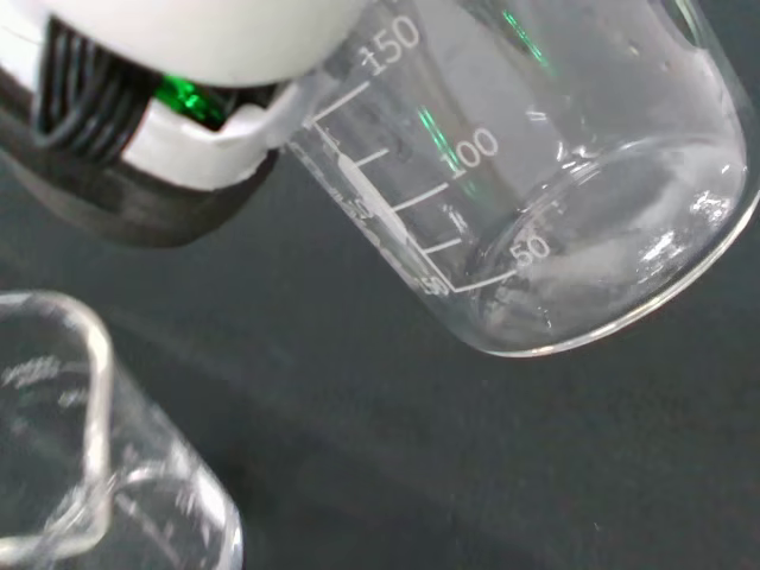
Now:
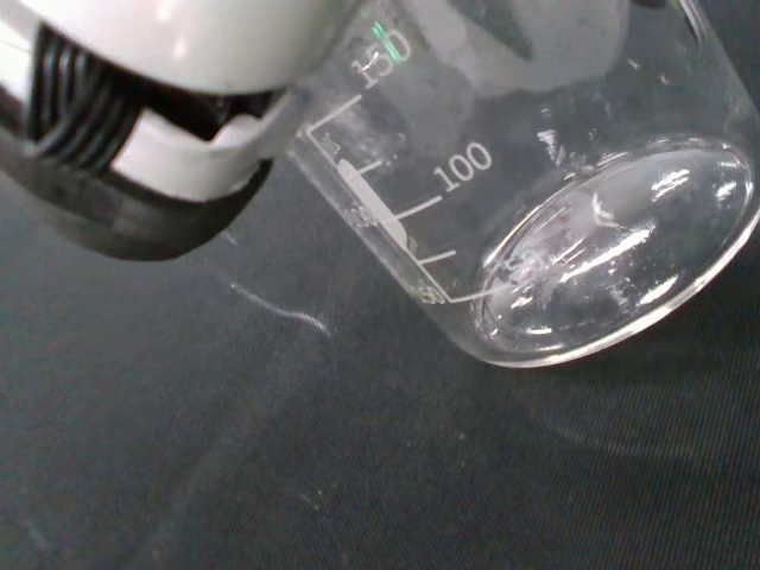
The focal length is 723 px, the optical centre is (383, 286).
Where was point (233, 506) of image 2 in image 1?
[435, 367]
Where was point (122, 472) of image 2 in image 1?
[339, 322]
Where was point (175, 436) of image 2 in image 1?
[377, 308]
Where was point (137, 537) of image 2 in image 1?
[364, 368]
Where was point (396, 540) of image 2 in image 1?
[549, 413]
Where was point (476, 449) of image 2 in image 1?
[598, 376]
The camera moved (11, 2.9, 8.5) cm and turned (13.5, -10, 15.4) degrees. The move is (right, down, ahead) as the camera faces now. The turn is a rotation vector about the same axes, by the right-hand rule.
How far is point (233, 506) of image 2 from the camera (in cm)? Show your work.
Match in image 1: (435, 367)
Lens distortion: small
Corrected for the turn = (435, 367) rotated by (-13.5, 10, -15.4) degrees = (616, 515)
Shift in x = 616 − 233 = 383 px
Pixels from centre = 616 − 383 = 233 px
Depth = (focal length × move right − pixels from centre × move ahead) / shift = (723 × 11 − 233 × 8.5) / 383 = (7953 − 1980.5) / 383 = 5972.5 / 383 = 15.6 cm
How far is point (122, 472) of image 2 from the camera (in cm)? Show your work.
Match in image 1: (339, 322)
Lens distortion: small
Corrected for the turn = (339, 322) rotated by (-13.5, 10, -15.4) degrees = (501, 491)
Shift in x = 501 − 122 = 379 px
Pixels from centre = 501 − 383 = 118 px
Depth = (focal length × move right − pixels from centre × move ahead) / shift = (723 × 11 − 118 × 8.5) / 379 = (7953 − 1003) / 379 = 6950 / 379 = 18.3 cm
